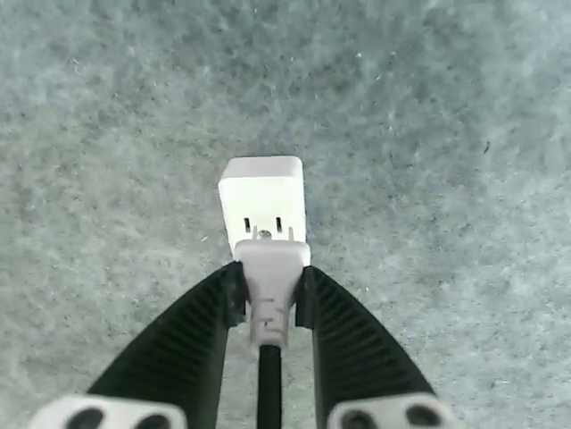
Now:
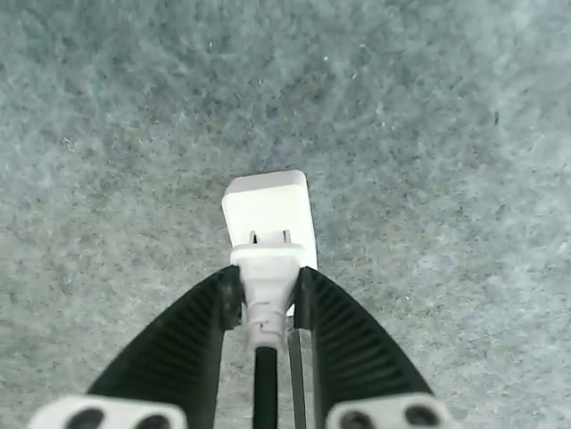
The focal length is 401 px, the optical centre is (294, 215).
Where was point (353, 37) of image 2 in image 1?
[388, 43]
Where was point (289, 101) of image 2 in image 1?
[313, 84]
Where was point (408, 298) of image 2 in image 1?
[367, 289]
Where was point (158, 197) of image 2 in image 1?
[156, 144]
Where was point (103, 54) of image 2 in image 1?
out of view
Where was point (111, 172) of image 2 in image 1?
[114, 106]
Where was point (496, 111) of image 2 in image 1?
[488, 141]
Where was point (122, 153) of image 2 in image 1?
[132, 90]
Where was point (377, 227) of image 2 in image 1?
[358, 220]
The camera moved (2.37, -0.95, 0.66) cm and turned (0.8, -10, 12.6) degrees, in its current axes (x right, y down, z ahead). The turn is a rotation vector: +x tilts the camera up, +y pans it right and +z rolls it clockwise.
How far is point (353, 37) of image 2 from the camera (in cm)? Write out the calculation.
Match in image 1: (388, 43)
Lens distortion: small
Without the rotation = (388, 43) rotated by (-0.8, 10, -12.6) degrees = (422, 16)
Parallax in x = 422 - 353 = 69 px
Pixels from centre = 422 - 294 = 128 px
Depth = (focal length × move right - pixels from centre × move ahead) / parallax = (401 × 2.37 - 128 × 0.66) / 69 = (950.37 - 84.48) / 69 = 865.89 / 69 = 12.5 cm
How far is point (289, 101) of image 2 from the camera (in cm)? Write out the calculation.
Match in image 1: (313, 84)
Lens distortion: small
Without the rotation = (313, 84) rotated by (-0.8, 10, -12.6) degrees = (354, 79)
Parallax in x = 354 - 289 = 65 px
Pixels from centre = 354 - 294 = 60 px
Depth = (focal length × move right - pixels from centre × move ahead) / parallax = (401 × 2.37 - 60 × 0.66) / 65 = (950.37 - 39.6) / 65 = 910.77 / 65 = 14.0 cm
